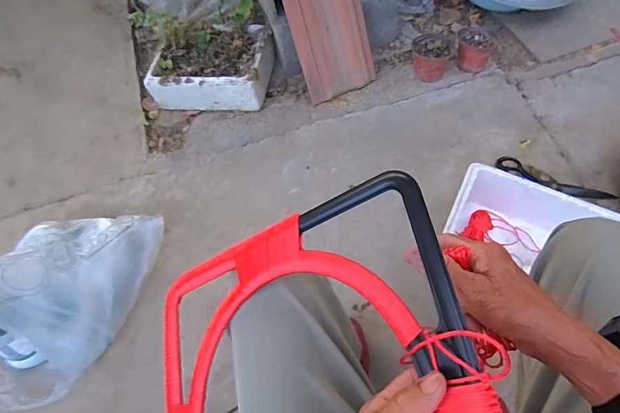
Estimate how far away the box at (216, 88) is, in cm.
117.4
